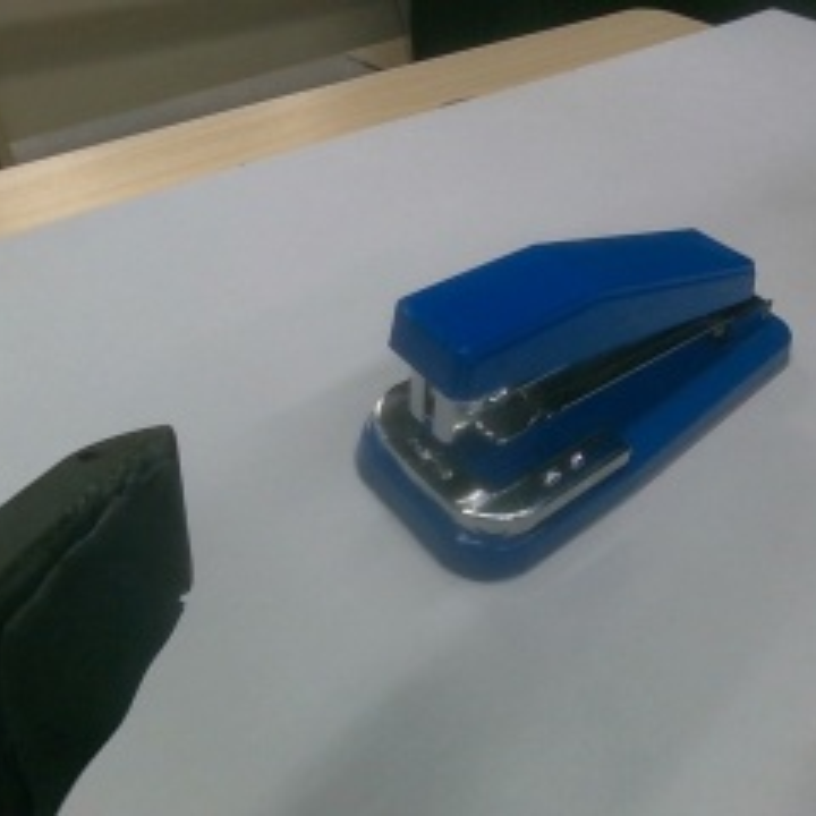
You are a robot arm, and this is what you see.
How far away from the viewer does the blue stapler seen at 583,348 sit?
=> Estimated at 6.6 inches.
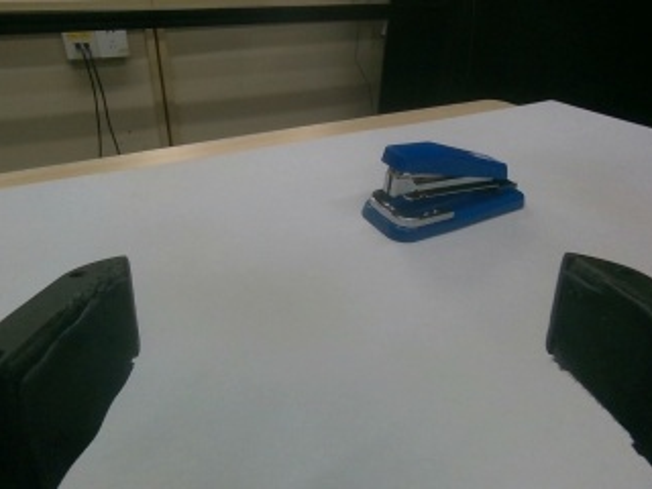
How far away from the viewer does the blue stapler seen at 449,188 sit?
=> Estimated at 13.3 inches.
